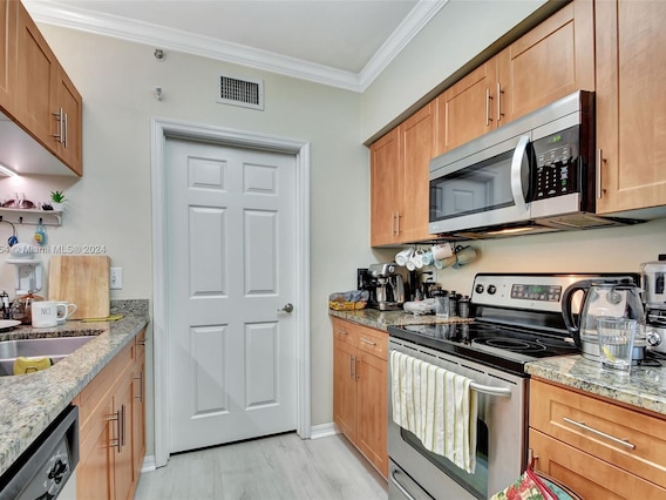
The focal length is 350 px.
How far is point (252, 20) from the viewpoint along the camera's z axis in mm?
2100

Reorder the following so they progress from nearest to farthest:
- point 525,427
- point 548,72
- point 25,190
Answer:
point 525,427
point 548,72
point 25,190

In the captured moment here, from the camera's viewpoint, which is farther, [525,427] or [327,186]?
[327,186]

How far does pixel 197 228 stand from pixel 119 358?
1.07 metres

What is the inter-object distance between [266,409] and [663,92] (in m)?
2.63

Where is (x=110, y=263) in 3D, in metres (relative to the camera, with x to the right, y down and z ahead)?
(-1.33, 0.08, 2.10)

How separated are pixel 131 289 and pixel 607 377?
2299mm

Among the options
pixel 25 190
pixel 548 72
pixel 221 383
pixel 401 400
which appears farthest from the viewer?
pixel 221 383

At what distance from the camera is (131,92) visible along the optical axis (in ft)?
7.11

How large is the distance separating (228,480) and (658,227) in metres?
2.42

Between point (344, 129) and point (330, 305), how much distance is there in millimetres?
1358

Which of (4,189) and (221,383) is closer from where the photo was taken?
(4,189)

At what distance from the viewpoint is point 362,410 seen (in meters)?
2.17

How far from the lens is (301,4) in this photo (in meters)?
1.97

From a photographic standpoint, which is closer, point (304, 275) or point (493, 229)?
point (493, 229)

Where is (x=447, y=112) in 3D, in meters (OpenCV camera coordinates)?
(0.63, -0.76, 1.94)

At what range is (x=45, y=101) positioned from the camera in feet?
5.23

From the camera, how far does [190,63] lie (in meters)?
2.29

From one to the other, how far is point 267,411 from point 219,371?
1.53 feet

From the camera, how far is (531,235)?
73.1 inches

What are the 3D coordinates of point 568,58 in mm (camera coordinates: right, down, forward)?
(887, -724, 1337)

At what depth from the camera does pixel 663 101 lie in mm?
1068

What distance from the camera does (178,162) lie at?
234 cm
